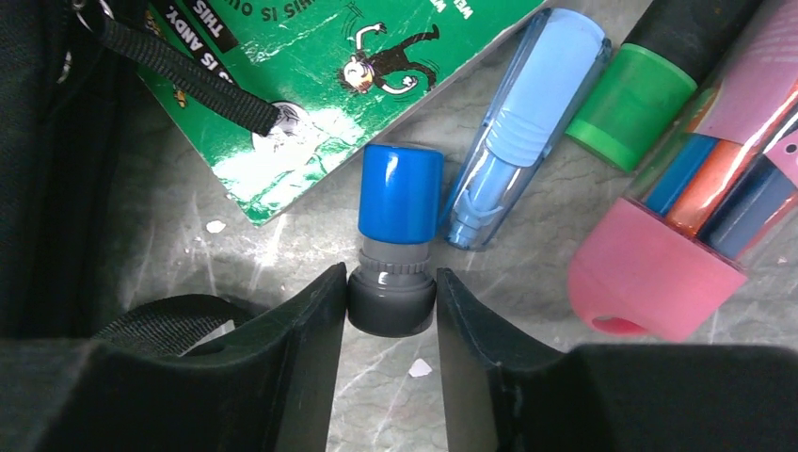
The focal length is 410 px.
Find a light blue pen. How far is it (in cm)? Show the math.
Location: (527, 123)
Opposite edges: (487, 111), (551, 150)
Size in the image = √((551 - 487)² + (150 - 111)²) = 75 px
Physical size ≈ 2.5 cm
Distance = focal length · physical size / size in the image = 410 · 2.5 / 75 = 13.7 cm
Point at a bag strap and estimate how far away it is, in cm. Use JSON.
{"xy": [180, 71], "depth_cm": 11.4}
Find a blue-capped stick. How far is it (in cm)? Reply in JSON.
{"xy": [399, 201], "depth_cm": 13.2}
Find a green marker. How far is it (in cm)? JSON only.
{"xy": [640, 89], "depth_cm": 12.5}
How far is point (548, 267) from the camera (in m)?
0.16
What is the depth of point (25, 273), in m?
0.13
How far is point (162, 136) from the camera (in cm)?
16.4
